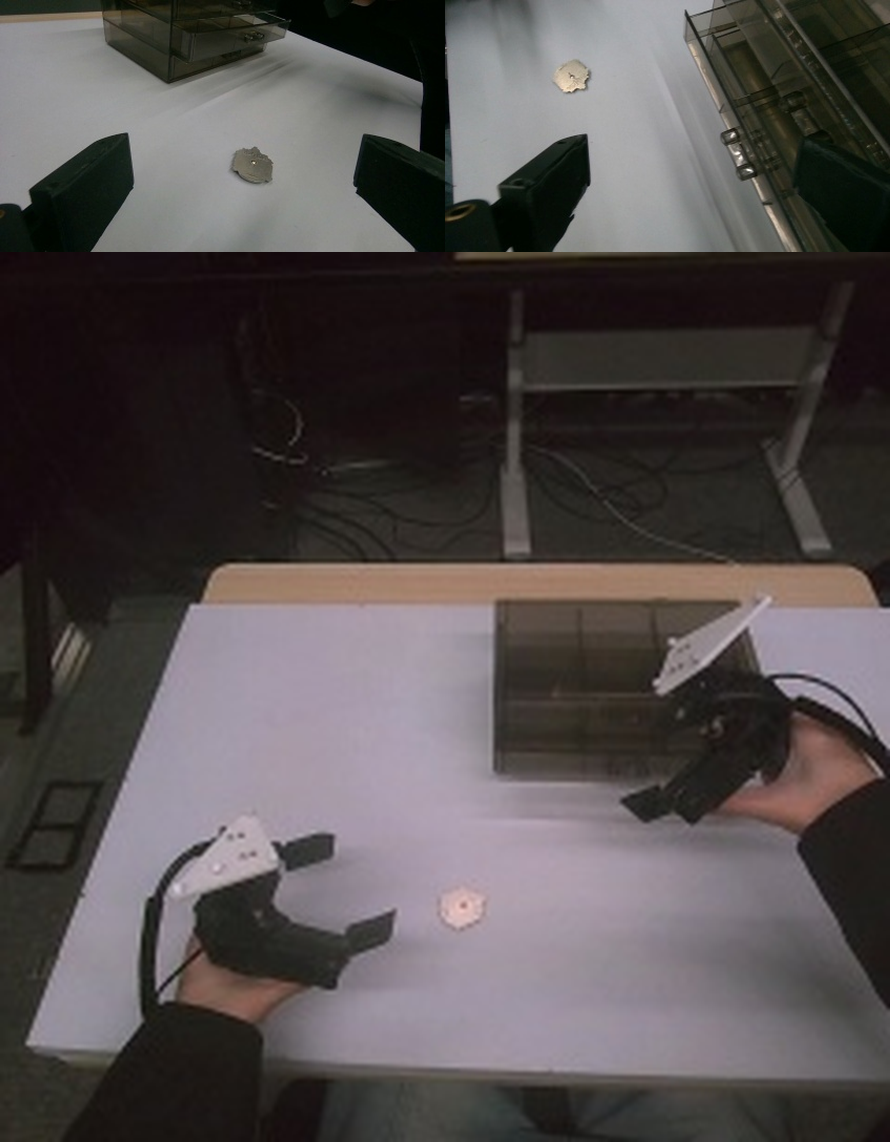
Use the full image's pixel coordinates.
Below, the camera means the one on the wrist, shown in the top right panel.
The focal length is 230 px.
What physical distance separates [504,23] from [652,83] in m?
0.201

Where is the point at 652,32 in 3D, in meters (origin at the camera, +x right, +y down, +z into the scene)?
(-0.016, -0.106, 0.254)

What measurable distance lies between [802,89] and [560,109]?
211 mm

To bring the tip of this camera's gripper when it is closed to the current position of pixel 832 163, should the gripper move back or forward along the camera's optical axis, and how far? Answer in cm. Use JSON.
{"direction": "back", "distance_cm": 4.2}

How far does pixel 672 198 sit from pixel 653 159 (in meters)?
0.039

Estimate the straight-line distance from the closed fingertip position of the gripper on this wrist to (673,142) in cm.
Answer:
9.9

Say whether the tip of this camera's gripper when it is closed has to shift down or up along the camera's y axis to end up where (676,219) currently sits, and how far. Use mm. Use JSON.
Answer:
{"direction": "down", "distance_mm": 70}

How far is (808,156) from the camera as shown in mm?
80

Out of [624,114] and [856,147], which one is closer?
[856,147]

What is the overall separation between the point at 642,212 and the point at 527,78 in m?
0.187

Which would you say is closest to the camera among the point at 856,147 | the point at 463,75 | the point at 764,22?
the point at 856,147

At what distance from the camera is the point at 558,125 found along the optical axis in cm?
22.4

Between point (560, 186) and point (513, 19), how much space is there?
0.959ft

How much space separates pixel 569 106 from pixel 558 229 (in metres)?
0.180

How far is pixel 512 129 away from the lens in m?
0.226

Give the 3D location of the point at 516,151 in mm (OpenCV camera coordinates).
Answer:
(-145, 24, 218)

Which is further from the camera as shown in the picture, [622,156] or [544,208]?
[622,156]

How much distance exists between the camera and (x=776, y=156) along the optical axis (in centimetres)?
17.3

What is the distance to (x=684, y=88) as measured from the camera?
0.229 meters

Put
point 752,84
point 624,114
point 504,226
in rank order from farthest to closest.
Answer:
point 624,114 > point 752,84 > point 504,226

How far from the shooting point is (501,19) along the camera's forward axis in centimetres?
27.4

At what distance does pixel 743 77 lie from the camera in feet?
0.616

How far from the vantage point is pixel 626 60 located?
9.61 inches

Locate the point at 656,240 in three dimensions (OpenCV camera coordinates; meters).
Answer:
(-0.008, 0.093, 0.186)

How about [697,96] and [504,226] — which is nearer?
[504,226]

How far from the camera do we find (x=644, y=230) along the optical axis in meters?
0.189

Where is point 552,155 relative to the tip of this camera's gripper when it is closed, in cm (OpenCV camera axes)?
(-4.6, 0.1, -3.8)
